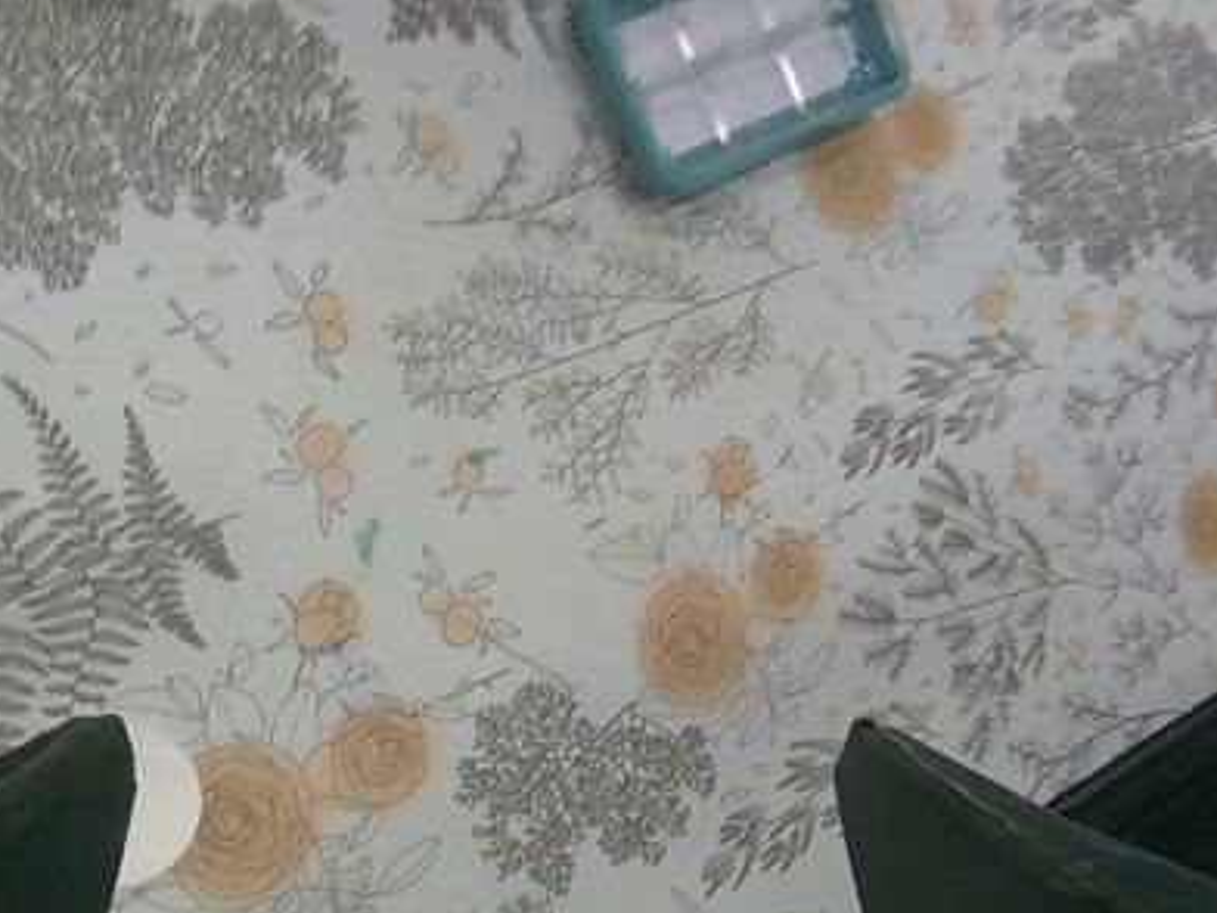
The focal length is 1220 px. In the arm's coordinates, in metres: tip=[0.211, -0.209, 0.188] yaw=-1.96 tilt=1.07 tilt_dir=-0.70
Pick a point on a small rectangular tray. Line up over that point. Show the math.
Small rectangular tray: pixel (740, 48)
Spot straight below the gripper: (162, 741)
Error right in the image ≈ 0.170 m
Error up in the image ≈ 0.217 m
Image right, in the arm's axes = (cos(yaw), sin(yaw)) = (cos(-1.96), sin(-1.96)) = (-0.379, -0.925)
Image up, in the arm's axes = (-sin(yaw), cos(yaw)) = (0.925, -0.379)
Move = error right * image right + error up * image up = 0.170 * (-0.379, -0.925) + 0.217 * (0.925, -0.379) = (0.136, -0.239) m
Target = tip + move = (0.211, -0.209) + (0.136, -0.239) = (0.347, -0.448) m
Distance to move = sqrt(0.136^2 + (-0.239)^2) = 0.275 m
Lined up to begin with (within 0.02 m)? 0.275 >= 0.02, so no
